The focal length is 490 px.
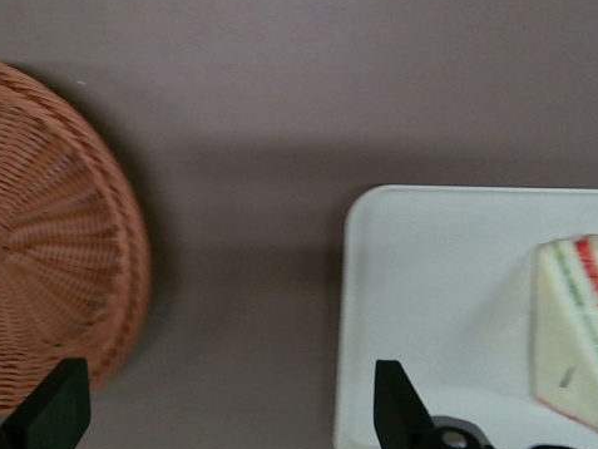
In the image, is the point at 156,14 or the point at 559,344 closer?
the point at 156,14

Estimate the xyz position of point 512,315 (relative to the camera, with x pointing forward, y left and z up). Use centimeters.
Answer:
(41.8, -17.8, -7.6)

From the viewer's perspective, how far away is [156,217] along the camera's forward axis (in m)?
0.39

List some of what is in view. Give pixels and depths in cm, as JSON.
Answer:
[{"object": "tray", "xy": [430, 302], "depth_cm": 41.4}]

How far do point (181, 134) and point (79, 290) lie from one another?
15.5cm

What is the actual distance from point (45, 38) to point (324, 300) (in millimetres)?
300

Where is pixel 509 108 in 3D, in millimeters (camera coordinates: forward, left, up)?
(371, -158, 87)

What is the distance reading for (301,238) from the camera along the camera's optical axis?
39.8 cm

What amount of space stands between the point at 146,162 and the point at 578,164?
33.6 cm

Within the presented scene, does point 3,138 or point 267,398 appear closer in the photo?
point 3,138

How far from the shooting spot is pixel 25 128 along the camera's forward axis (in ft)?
1.16

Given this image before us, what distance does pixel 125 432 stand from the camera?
0.45 m

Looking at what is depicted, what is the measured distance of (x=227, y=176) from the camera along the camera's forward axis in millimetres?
382

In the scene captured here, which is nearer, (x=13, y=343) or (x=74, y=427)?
(x=74, y=427)

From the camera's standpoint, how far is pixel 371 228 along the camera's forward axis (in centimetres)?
39.4

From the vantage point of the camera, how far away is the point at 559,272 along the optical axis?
38.7cm

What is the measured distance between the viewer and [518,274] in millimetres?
408

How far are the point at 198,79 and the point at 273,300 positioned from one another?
7.45 inches
